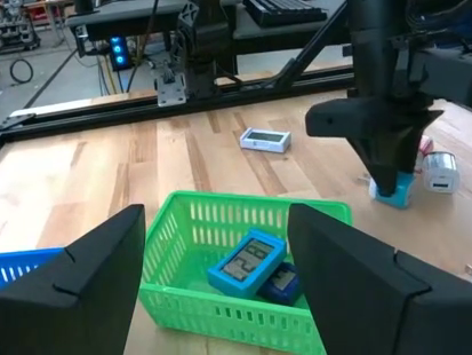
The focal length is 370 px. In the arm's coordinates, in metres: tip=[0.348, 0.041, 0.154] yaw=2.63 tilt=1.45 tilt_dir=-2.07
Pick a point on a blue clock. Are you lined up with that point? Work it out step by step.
Blue clock: pixel (246, 263)
Where the gripper would land, going straight down: below the picture
Error right in the picture ~ 0.015 m
Error up in the picture ~ 0.124 m
Picture right, in the arm's axes = (cos(yaw), sin(yaw)) = (cos(2.63), sin(2.63)) = (-0.872, 0.490)
Picture up, in the arm's axes = (-sin(yaw), cos(yaw)) = (-0.490, -0.872)
Move = error right * picture right + error up * picture up = 0.015 * (-0.872, 0.490) + 0.124 * (-0.490, -0.872) = (-0.074, -0.101) m
New position = tip + move = (0.348, 0.041) + (-0.074, -0.101) = (0.274, -0.060) m
Length of the move = sqrt((-0.074)**2 + (-0.101)**2) = 0.125 m
Lined up (within 0.02 m)? 0.125 >= 0.02, so no
